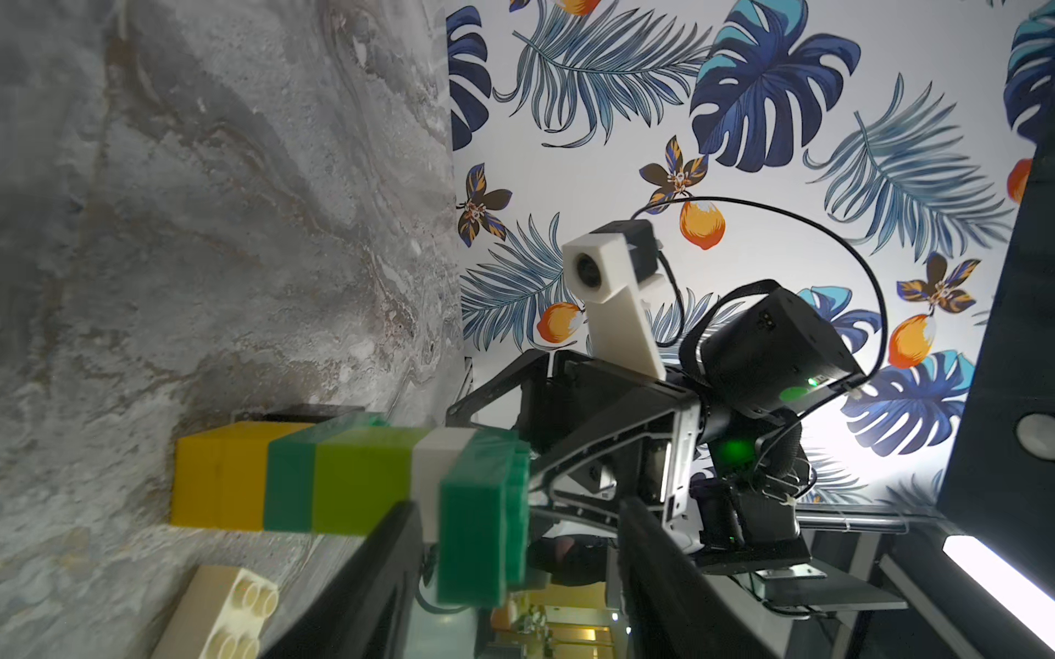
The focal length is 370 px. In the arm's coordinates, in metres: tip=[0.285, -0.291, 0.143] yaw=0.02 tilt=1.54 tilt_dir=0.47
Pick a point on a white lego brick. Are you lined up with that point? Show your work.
White lego brick: at (228, 602)
Where the gripper would land if it went straight down: (19, 511)
Offset right in the picture ≈ 0.047 m
Offset up in the picture ≈ -0.059 m
Picture right, in the arm's axes = (cos(yaw), sin(yaw)) = (cos(0.02), sin(0.02)) = (1.000, 0.020)
Picture up, in the arm's axes = (-sin(yaw), cos(yaw)) = (-0.020, 1.000)
Move = offset right × picture right + offset up × picture up = 0.047 × (1.000, 0.020) + (-0.059) × (-0.020, 1.000) = (0.048, -0.058) m
New position = tip + move = (0.285, -0.291) + (0.048, -0.058) = (0.333, -0.349) m
Length of the move = √(0.048² + (-0.058)²) = 0.075 m
Lined up (within 0.02 m)? 0.075 ≥ 0.02, so no
